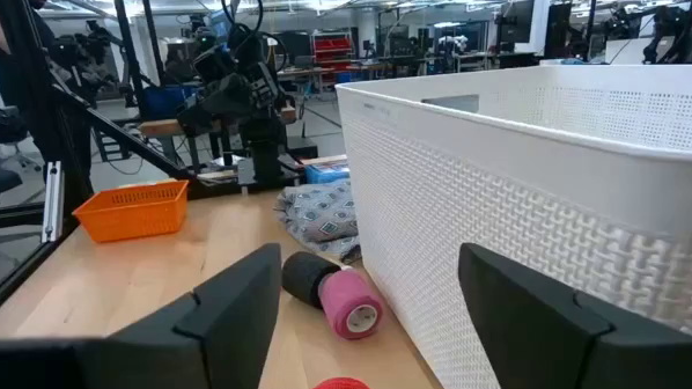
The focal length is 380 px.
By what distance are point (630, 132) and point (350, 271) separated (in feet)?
1.081

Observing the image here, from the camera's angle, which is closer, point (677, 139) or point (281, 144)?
point (677, 139)

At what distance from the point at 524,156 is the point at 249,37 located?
1.928ft

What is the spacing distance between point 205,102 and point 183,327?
22.56 inches

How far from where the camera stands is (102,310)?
16.29 inches

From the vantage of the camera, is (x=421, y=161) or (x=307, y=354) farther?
(x=307, y=354)

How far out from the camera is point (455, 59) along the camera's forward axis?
4.364m

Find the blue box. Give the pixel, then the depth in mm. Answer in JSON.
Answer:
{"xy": [324, 170], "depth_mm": 710}

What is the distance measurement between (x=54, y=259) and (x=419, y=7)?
16.140 ft

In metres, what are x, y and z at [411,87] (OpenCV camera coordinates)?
(0.077, -0.126, 0.444)

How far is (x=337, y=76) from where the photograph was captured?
14.887 feet

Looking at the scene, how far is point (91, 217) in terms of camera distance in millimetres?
567

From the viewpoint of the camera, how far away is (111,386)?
1.45 inches

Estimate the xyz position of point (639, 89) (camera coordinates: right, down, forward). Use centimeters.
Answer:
(30.0, -10.7, 38.6)

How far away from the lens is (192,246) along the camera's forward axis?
55.3 centimetres

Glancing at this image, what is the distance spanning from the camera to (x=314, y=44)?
14.948ft

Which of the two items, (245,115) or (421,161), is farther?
(245,115)

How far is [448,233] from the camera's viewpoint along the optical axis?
0.734 feet
